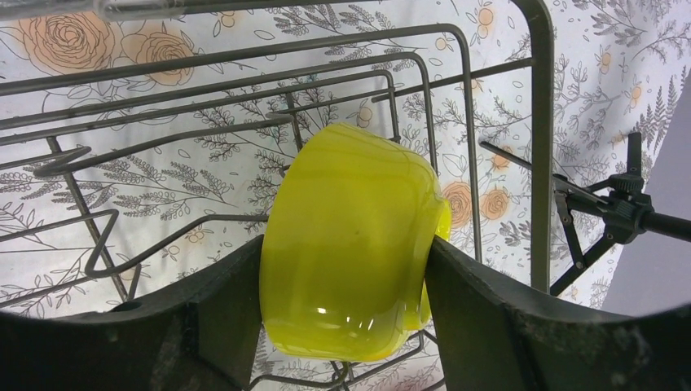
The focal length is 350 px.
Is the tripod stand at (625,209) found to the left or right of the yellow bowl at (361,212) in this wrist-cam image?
Right.
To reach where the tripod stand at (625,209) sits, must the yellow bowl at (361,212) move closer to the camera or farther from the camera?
Farther.
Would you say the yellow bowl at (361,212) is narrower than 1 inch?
Nope.
